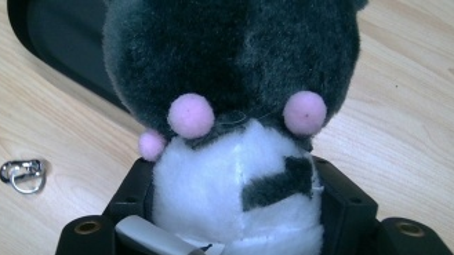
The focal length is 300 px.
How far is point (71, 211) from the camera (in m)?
0.298
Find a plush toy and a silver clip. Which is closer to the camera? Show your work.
Plush toy: pixel (231, 70), depth ≈ 7.3 cm
Silver clip: pixel (20, 171), depth ≈ 30.3 cm
Comparison: 7.3 < 30.3
Answer: plush toy
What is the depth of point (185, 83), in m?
0.076
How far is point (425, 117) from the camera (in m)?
0.284
